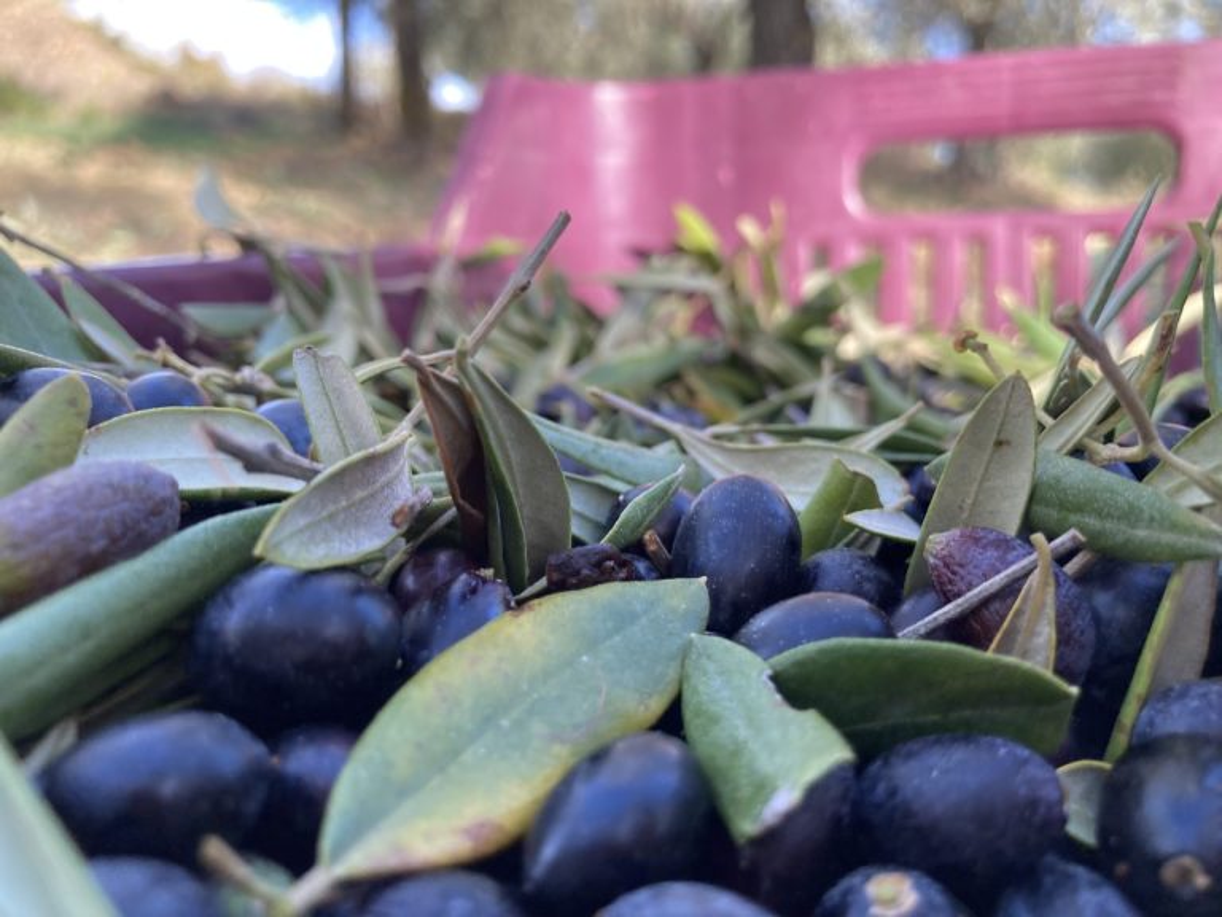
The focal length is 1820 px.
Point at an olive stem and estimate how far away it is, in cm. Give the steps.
Pixel: (990, 588)
Edges: (901, 639), (1081, 534)
Apparent size = √((1081 − 901)² + (639 − 534)²) = 208 px
Real size ≈ 2.2 cm
Depth = focal length × real size ÷ apparent size = 1820 × 2.2 ÷ 208 = 19.3 cm
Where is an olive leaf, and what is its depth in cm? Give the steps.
Pixel: (506, 726)
Edges: (303, 882), (700, 583)
Apparent size = √((700 − 303)² + (882 − 583)²) = 497 px
Real size ≈ 4.8 cm
Depth = focal length × real size ÷ apparent size = 1820 × 4.8 ÷ 497 = 17.6 cm
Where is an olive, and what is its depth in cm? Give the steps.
Pixel: (161, 785)
Edges: (50, 801), (271, 768)
Apparent size = √((271 − 50)² + (801 − 768)²) = 223 px
Real size ≈ 2.0 cm
Depth = focal length × real size ÷ apparent size = 1820 × 2.0 ÷ 223 = 16.3 cm
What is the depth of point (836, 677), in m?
0.18
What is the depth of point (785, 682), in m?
0.18
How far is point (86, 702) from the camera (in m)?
0.18
